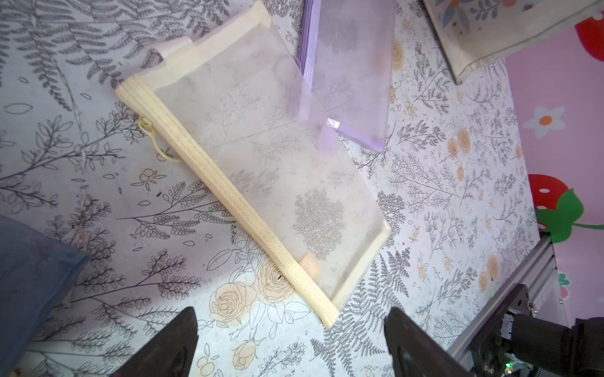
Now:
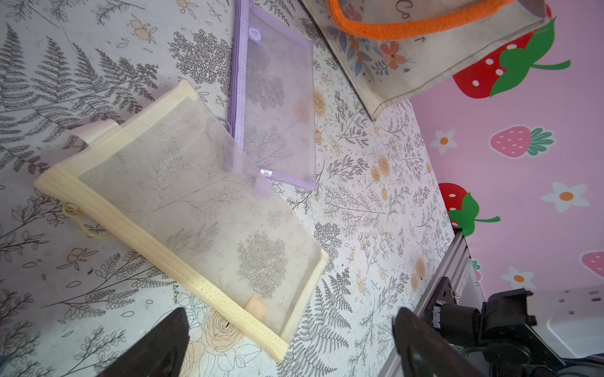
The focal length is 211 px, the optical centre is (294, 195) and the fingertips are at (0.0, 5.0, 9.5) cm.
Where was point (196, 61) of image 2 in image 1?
out of view
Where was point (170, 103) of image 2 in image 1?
[243, 26]
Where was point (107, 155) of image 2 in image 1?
[180, 75]
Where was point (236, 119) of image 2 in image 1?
[306, 59]
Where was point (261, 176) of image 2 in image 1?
[327, 126]
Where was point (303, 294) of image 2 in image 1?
[359, 264]
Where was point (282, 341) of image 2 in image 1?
[333, 307]
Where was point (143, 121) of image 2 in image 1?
[215, 42]
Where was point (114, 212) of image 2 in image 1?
[184, 135]
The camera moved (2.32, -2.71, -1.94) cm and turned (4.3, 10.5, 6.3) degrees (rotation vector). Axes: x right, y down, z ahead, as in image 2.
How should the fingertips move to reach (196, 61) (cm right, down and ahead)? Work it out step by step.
Same point in image 1: out of view, so can't triangulate
Depth by eye ~ 21.3 cm
Right of the camera ~ -9.9 cm
Down from the camera ~ -12.7 cm
From the fingertips = (right, down, depth) - fingertips = (-9.9, -12.7, 21.3) - (0.0, 5.0, 9.5) = (-9.9, -17.7, 11.8) cm
Is that point where the fingertips would close? no
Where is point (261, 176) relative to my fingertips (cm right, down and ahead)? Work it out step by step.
Same point in image 1: (327, 126)
Lens distortion: small, but non-square pixels can throw off triangulation
Depth by eye ~ 22.9 cm
Right of the camera ~ -3.6 cm
Down from the camera ~ -1.9 cm
From the fingertips = (right, down, depth) - fingertips = (-3.6, -1.9, 22.9) - (0.0, 5.0, 9.5) = (-3.6, -6.9, 13.4) cm
Is that point where the fingertips would close? no
